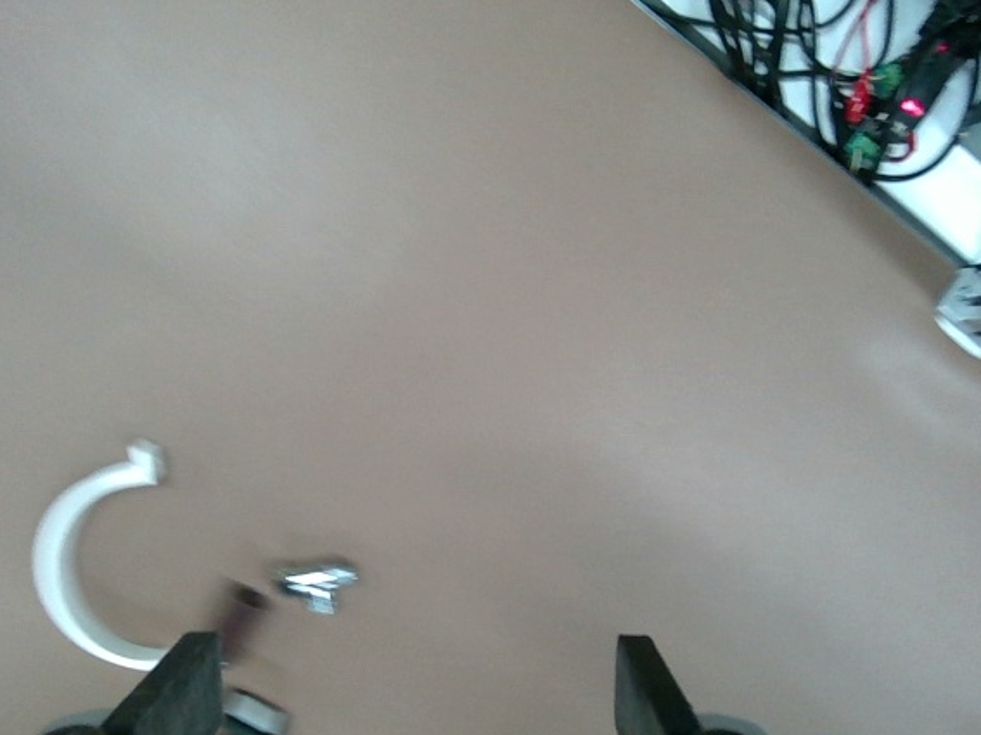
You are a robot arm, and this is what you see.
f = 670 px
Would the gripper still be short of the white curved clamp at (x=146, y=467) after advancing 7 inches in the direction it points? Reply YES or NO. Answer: YES
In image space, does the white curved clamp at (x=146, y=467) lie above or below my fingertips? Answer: above
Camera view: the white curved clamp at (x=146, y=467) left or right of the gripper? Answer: left
